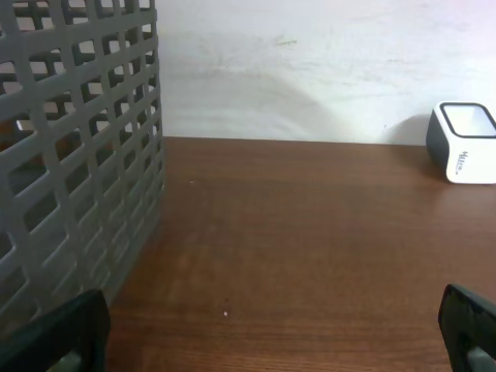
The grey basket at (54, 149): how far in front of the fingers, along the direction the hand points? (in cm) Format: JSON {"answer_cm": 10}
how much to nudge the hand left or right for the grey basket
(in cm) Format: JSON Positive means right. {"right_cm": -12}
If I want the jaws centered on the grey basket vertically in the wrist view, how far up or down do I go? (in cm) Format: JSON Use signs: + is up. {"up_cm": 1}
